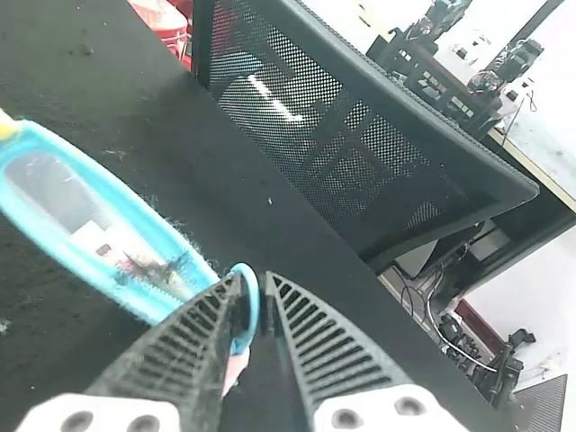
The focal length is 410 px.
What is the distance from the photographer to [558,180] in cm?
119.3

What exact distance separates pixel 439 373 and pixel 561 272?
1306 millimetres

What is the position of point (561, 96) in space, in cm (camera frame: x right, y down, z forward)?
(87.7, -36.0, 128.8)

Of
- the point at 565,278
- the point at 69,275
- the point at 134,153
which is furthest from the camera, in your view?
the point at 565,278

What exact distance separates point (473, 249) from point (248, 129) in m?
1.35

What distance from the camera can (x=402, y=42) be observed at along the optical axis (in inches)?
43.20

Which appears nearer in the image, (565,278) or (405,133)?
(405,133)

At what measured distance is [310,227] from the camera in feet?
1.64

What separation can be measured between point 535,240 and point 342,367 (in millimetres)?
1561

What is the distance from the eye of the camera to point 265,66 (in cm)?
52.2

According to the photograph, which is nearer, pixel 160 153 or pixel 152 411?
pixel 152 411

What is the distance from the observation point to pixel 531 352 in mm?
1675

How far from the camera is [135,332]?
0.32 meters

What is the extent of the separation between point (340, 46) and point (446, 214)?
231mm

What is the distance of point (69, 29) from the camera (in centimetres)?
52.0

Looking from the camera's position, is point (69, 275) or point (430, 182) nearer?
point (69, 275)

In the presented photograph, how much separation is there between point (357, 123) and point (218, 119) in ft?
0.62

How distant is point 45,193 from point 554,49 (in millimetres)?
1476

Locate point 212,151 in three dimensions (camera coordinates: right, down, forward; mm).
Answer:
(-86, -73, 502)

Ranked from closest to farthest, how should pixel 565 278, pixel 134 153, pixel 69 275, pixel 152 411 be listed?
pixel 152 411 → pixel 69 275 → pixel 134 153 → pixel 565 278

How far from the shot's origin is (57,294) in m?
0.31

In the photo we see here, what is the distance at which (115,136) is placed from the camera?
44.4cm

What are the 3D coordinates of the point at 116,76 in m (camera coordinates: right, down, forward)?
(-0.205, -0.166, 0.506)
